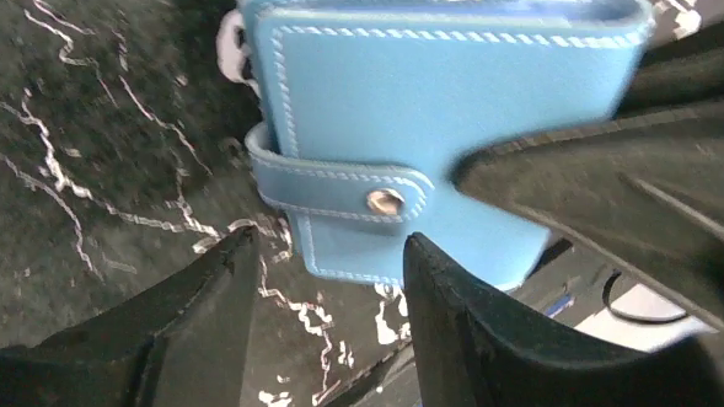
The left-right offset of the wallet with respect to the end effector is 0.7 in right.
The wallet appears at a camera distance of 4.1 in.
